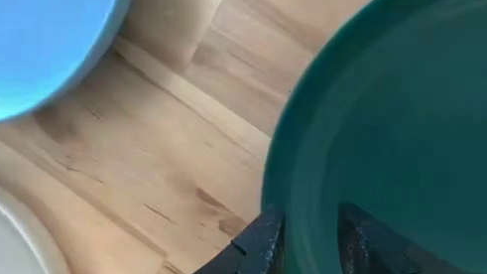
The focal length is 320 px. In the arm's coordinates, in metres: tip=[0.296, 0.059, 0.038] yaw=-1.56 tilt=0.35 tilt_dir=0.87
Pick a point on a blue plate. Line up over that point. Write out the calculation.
Blue plate: at (27, 41)
Going straight down, the gripper lands at: (324, 194)
Error right in the image: about -0.167 m
Error up in the image: about 0.076 m
Image right, in the arm's axes = (cos(yaw), sin(yaw)) = (cos(-1.56), sin(-1.56)) = (0.011, -1.000)
Image up, in the arm's axes = (-sin(yaw), cos(yaw)) = (1.000, 0.011)
Move = error right * image right + error up * image up = -0.167 * (0.011, -1.000) + 0.076 * (1.000, 0.011) = (0.074, 0.168) m
Goal = tip + move = (0.296, 0.059) + (0.074, 0.168) = (0.370, 0.227) m
Distance to move = sqrt(0.074^2 + 0.168^2) = 0.184 m
Lined up before moving (within 0.02 m)? 0.184 >= 0.02, so no
